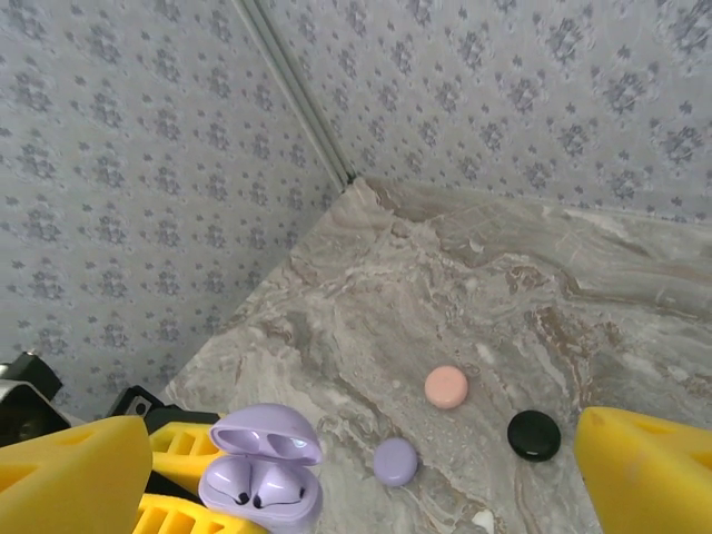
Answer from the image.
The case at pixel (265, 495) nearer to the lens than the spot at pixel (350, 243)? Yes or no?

yes

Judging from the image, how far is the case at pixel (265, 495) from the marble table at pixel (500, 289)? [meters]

approx. 0.472 m

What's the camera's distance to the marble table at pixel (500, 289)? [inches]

approx. 22.4 in

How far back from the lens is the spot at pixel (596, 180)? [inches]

approx. 22.7 in

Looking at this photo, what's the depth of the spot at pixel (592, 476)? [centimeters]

approx. 8.9 cm

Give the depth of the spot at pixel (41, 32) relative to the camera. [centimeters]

approx. 55.0 cm

